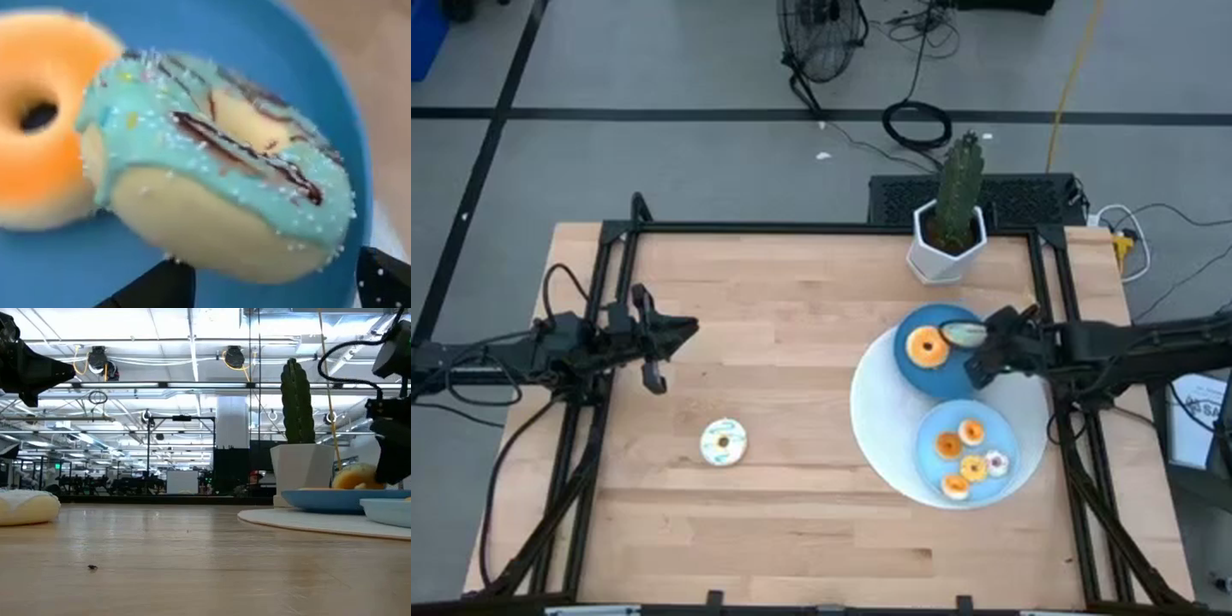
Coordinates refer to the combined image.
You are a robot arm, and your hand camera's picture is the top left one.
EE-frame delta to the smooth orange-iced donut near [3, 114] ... Left by 87 millimeters, up by 37 millimeters and forward by 30 millimeters
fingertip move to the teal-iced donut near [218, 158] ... Left by 15 millimeters, up by 36 millimeters and back by 21 millimeters
